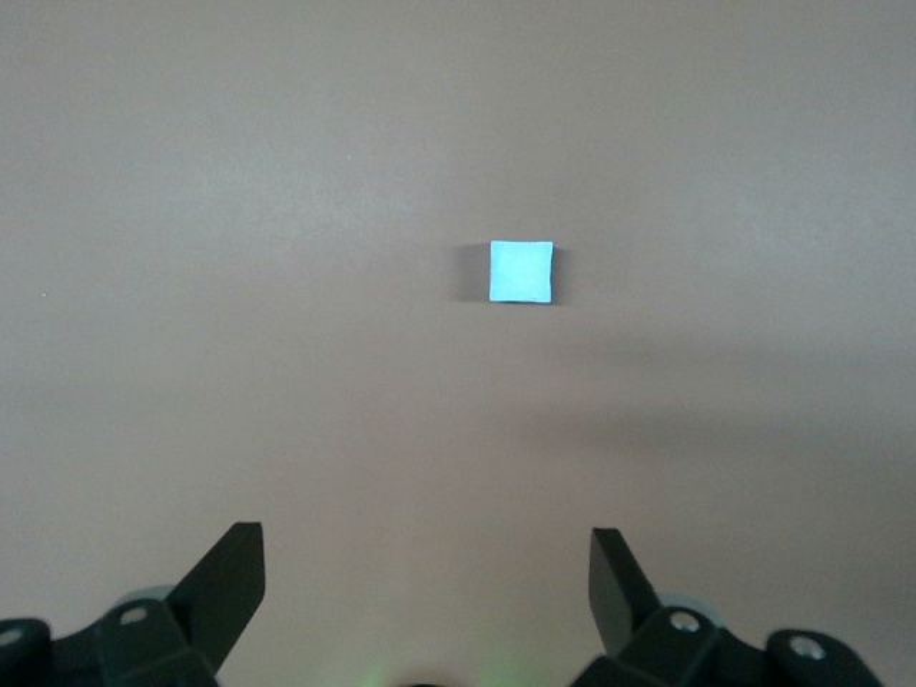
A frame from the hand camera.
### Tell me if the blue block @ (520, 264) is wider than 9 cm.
No.

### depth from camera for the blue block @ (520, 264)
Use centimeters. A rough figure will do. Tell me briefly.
From the lens, the blue block @ (520, 264) is about 56 cm away.

